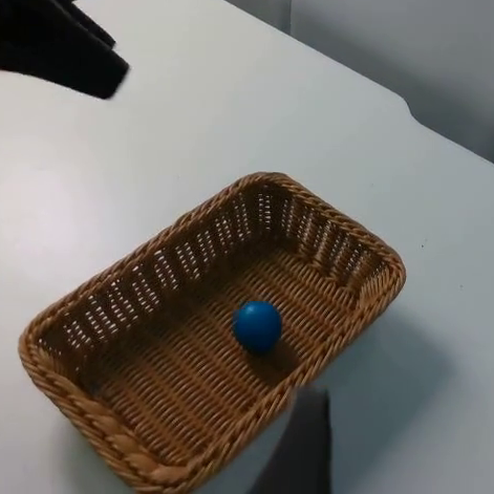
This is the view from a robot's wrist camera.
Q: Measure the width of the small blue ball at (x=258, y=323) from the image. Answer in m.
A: Approx. 0.041 m.
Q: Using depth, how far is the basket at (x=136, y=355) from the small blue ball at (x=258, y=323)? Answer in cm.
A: Approx. 11.4 cm.
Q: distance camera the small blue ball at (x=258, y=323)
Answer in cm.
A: Approx. 54.1 cm.
